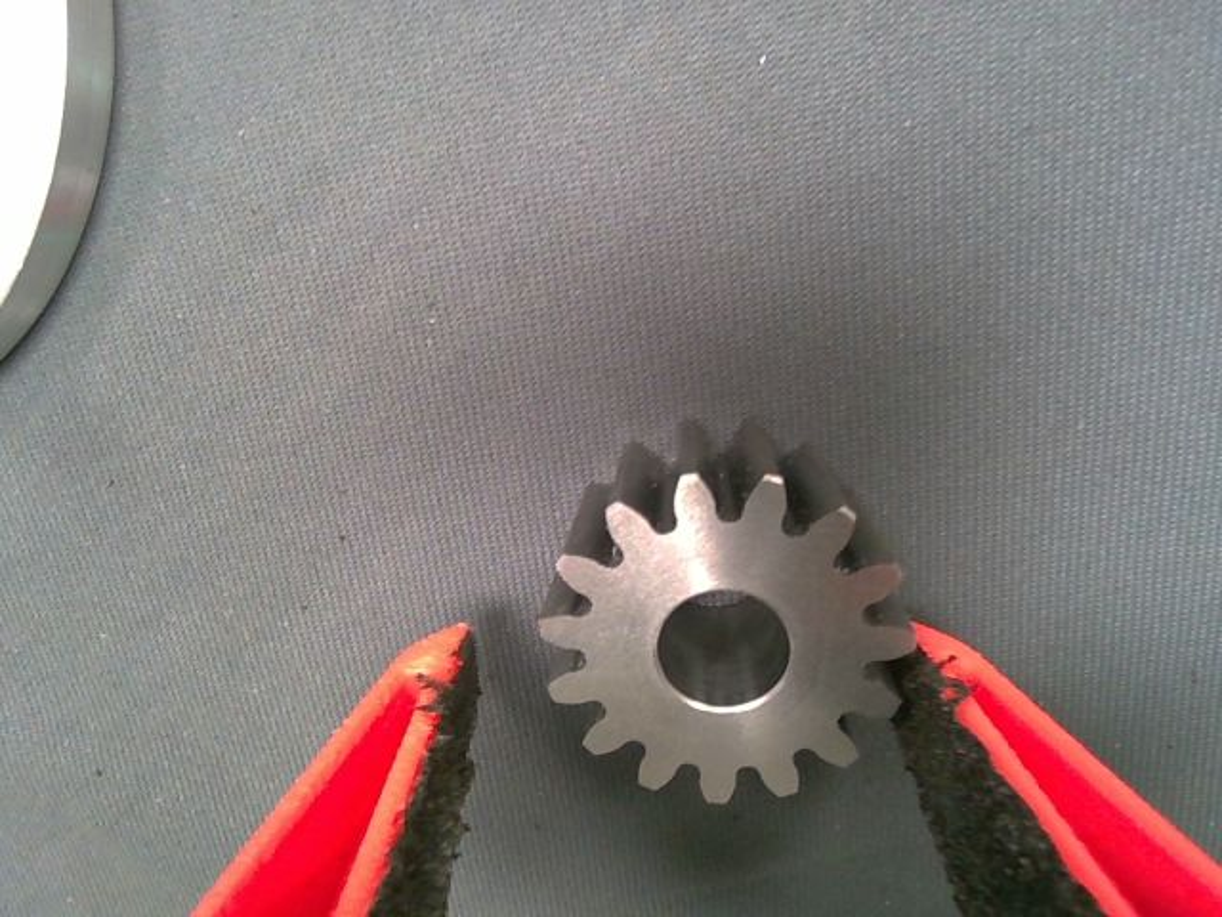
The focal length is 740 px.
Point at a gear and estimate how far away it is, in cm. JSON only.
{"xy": [728, 640], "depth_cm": 9.4}
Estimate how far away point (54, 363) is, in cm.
10.5
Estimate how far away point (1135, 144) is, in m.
0.09
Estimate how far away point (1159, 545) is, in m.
0.10
